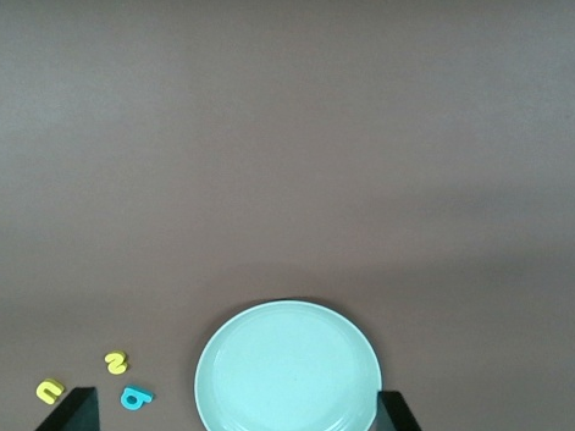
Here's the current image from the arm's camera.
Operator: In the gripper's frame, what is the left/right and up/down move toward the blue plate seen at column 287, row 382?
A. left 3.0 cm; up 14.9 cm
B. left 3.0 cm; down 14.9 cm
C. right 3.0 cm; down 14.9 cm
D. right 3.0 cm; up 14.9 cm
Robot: C. right 3.0 cm; down 14.9 cm
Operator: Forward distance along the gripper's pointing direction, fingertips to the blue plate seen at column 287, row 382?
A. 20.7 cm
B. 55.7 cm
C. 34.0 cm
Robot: C. 34.0 cm
